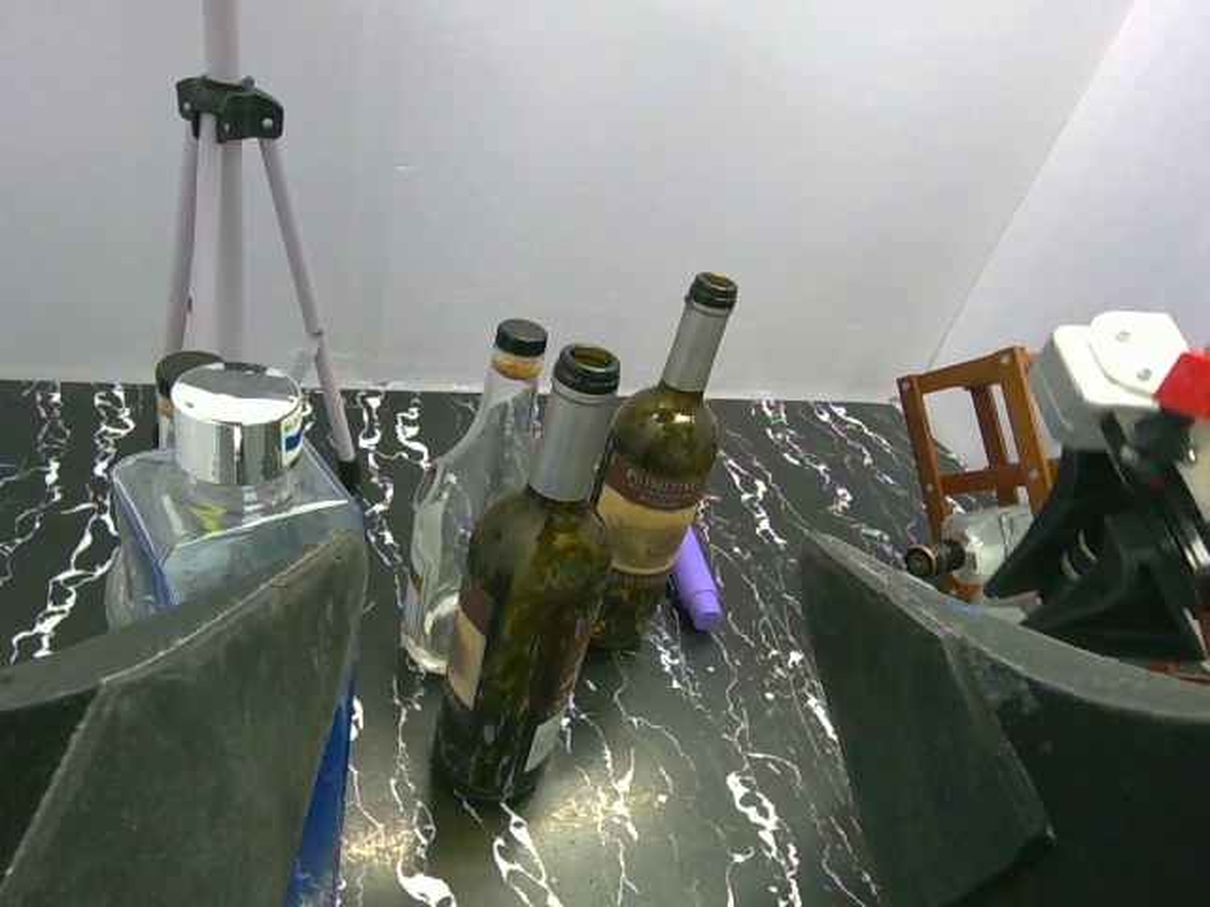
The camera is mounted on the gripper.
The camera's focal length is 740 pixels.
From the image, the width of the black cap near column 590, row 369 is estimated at 3 centimetres.
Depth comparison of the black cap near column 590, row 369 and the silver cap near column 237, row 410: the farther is the black cap.
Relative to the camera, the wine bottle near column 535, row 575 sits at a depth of 35 centimetres.
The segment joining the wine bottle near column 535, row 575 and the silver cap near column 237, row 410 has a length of 18 centimetres.
